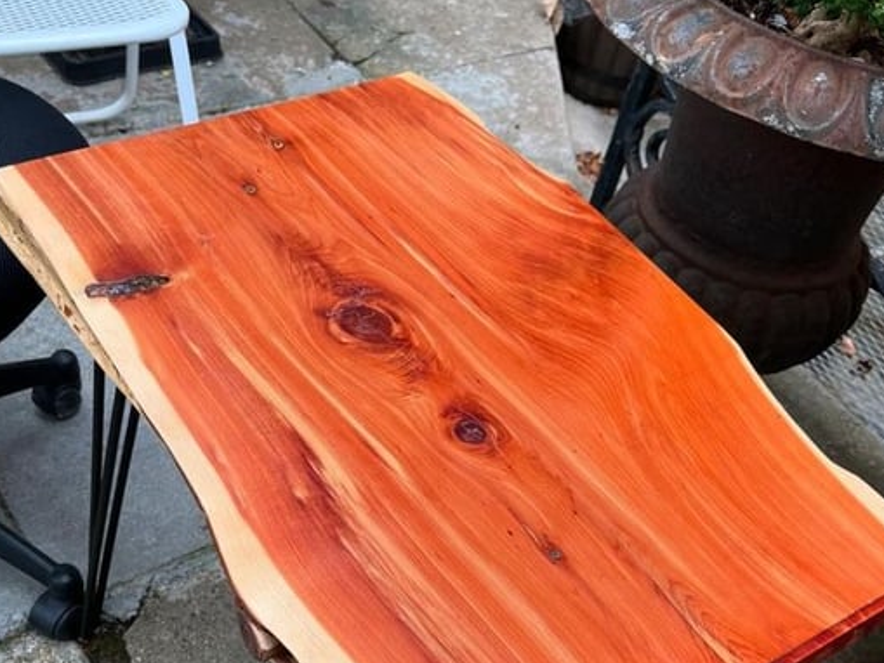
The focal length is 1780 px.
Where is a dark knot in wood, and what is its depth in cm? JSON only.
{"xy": [125, 287], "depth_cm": 107.5}
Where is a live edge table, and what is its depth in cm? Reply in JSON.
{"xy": [457, 466], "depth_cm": 103.2}
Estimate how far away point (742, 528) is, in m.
1.035
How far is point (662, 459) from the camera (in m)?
1.061
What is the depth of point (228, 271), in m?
1.104
